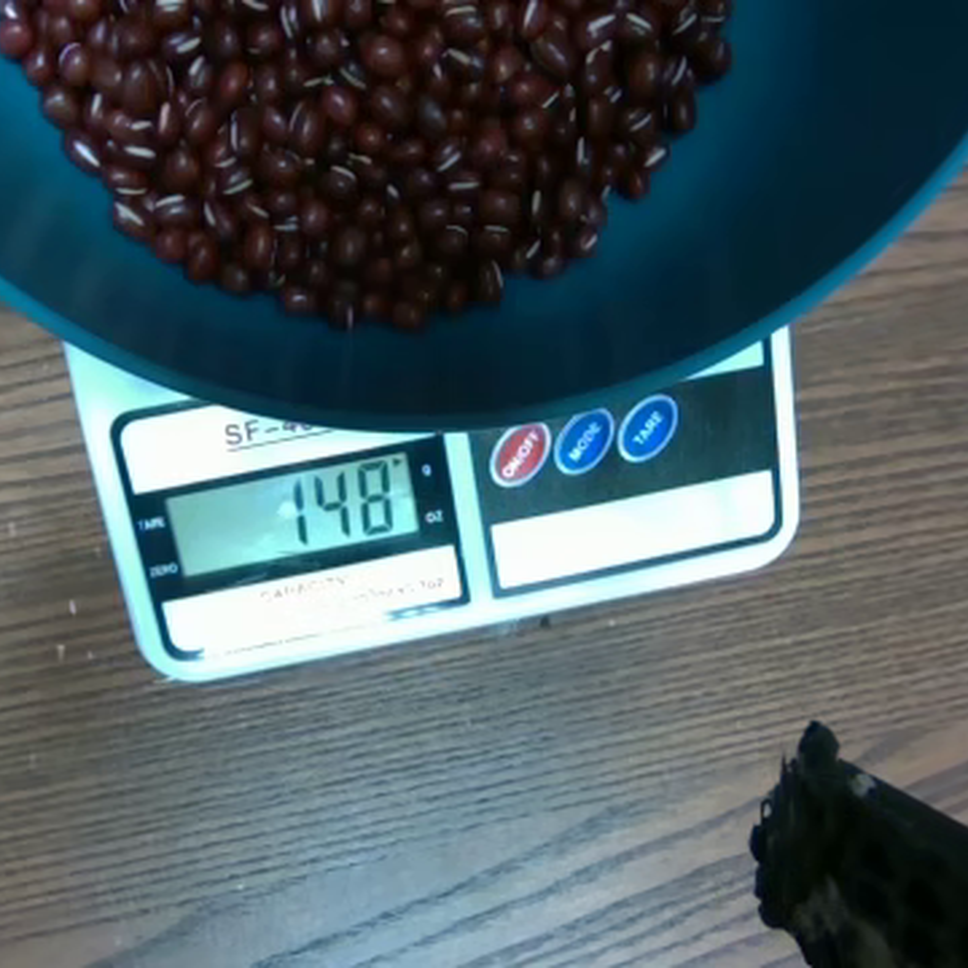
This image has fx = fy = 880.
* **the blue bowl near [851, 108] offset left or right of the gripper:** Right by 70 millimetres.
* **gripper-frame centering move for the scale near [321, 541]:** Left by 11 millimetres, down by 23 millimetres.
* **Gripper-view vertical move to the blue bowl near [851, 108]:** Up.
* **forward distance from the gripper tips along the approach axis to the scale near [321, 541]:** 95 millimetres.
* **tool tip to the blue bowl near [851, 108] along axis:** 66 millimetres.
